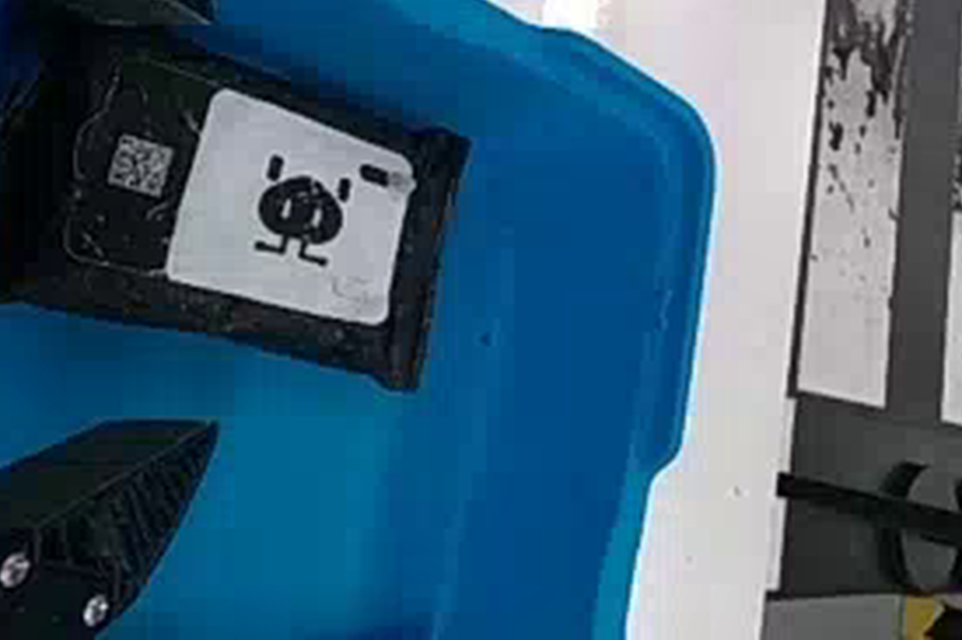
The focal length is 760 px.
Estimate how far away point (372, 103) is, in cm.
25.7
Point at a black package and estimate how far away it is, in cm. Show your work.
Pixel: (222, 208)
Edge pixels: (195, 328), (245, 67)
Size in pixels = sqrt((245 - 195)**2 + (328 - 67)**2) = 266 px
Actual size ~ 7.6 cm
Depth = focal length * actual size / size in pixels = 760 * 7.6 / 266 = 21.7 cm
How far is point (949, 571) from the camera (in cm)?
204.2
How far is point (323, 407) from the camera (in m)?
0.251
